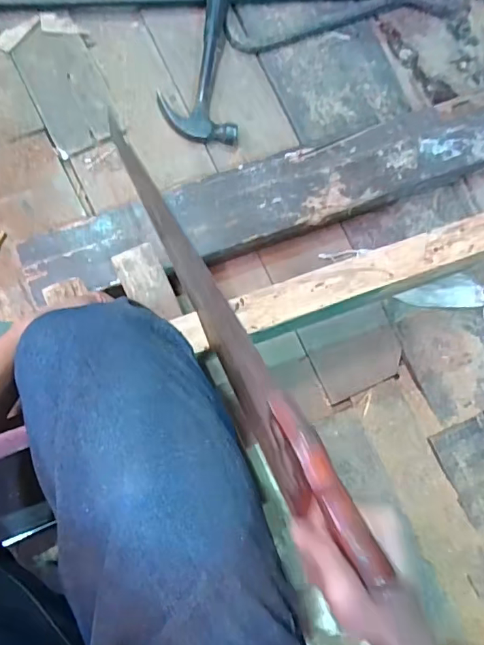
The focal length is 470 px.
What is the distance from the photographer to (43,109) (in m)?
0.720

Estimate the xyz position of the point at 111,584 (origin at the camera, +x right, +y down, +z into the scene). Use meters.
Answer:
(-0.091, 0.184, 0.298)

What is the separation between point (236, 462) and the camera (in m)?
0.354

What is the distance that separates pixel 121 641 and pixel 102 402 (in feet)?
0.568

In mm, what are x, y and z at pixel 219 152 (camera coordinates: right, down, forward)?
(-39, -249, 763)

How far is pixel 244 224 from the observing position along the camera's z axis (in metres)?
0.682

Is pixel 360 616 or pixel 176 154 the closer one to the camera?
pixel 360 616

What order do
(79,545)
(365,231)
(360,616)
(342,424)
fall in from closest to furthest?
(360,616)
(79,545)
(342,424)
(365,231)

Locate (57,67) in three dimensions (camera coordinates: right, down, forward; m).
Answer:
(-0.275, -0.366, 0.736)

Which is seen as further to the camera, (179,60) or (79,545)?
(179,60)

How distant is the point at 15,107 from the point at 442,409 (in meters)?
0.771

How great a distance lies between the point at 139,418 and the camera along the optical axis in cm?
31.9

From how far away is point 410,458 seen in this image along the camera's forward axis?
2.308 feet

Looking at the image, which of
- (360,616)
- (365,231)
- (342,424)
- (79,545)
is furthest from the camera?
(365,231)

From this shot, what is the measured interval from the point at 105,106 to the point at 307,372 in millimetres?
494

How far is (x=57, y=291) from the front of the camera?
567mm

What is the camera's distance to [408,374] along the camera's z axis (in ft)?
2.430

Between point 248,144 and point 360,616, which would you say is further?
point 248,144

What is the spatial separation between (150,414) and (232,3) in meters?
0.737

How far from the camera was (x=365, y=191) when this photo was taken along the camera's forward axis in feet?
2.404

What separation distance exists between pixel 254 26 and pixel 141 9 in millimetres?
175

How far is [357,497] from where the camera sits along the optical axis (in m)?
0.667

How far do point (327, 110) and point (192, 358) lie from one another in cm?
57.5
